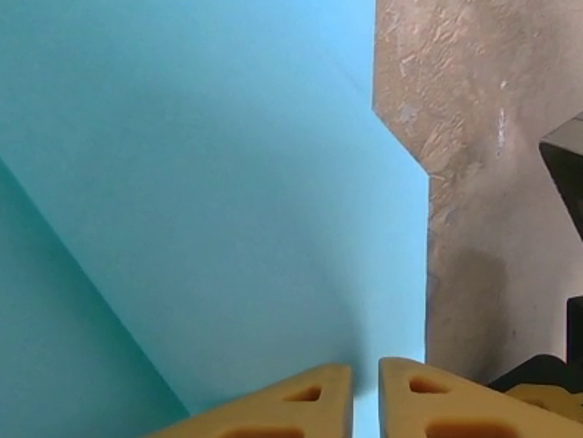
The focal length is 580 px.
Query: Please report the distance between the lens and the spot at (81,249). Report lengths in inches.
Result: 2.6in
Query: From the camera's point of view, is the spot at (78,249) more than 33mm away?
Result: yes
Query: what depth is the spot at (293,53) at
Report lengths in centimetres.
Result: 7.5cm
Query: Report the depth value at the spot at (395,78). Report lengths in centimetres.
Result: 10.6cm
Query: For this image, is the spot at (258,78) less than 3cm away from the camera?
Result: no
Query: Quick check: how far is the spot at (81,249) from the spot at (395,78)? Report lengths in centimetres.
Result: 6.6cm
